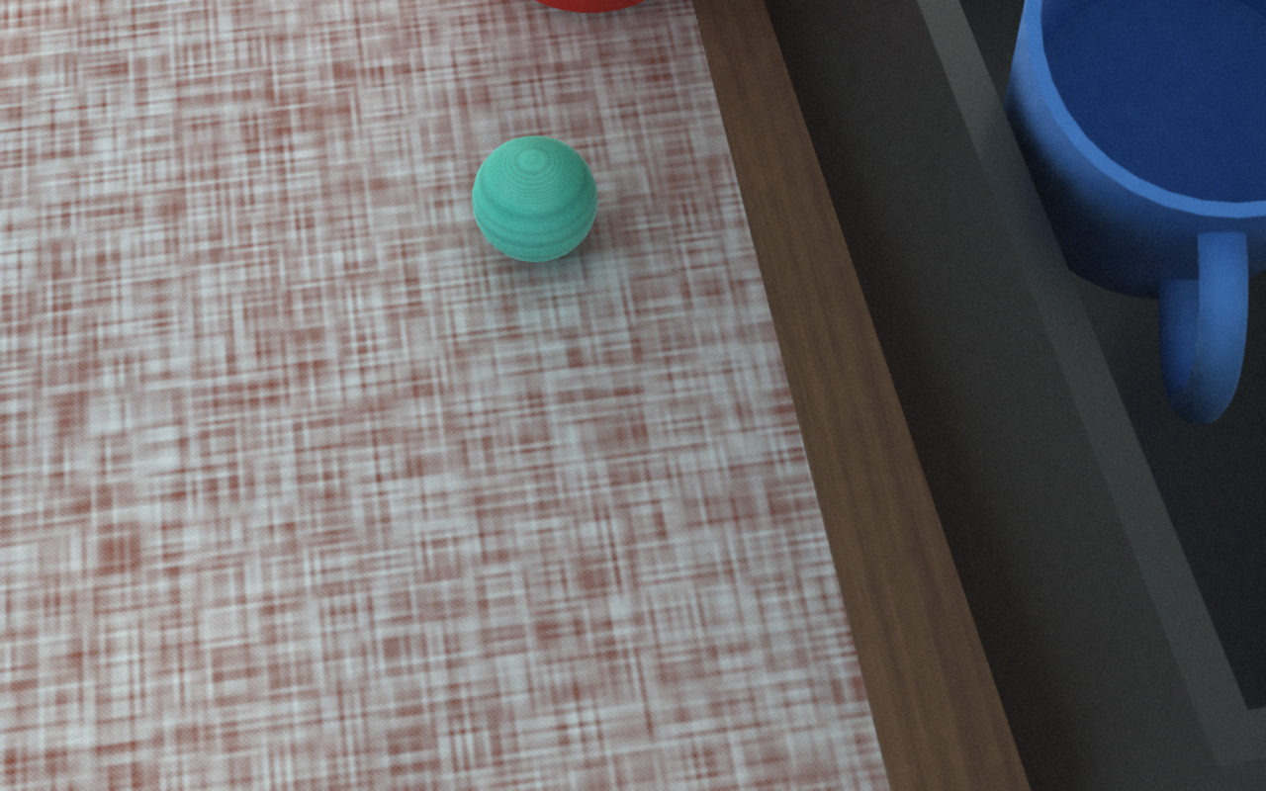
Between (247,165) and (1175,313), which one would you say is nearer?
(1175,313)

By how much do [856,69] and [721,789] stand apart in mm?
186

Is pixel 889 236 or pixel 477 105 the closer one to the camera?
pixel 889 236

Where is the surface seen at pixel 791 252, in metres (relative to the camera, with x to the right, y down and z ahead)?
(0.044, -0.040, 0.575)

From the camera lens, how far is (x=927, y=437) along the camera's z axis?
527 mm

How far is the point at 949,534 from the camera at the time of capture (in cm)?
52.2

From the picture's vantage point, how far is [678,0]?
2.066 feet

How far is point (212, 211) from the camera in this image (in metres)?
0.59

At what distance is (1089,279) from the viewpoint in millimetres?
520

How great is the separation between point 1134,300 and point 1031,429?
13.9 cm

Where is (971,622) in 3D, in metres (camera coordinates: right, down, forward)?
(0.084, 0.057, 0.514)

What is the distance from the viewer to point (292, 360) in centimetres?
55.9

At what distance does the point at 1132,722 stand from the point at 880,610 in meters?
0.12

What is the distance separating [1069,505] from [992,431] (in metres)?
0.05

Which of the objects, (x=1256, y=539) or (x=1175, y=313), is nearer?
(x=1175, y=313)

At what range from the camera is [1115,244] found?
1.533 feet

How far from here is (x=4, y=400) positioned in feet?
1.81

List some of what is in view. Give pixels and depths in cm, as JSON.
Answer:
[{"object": "mug", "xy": [1174, 135], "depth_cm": 52.0}]
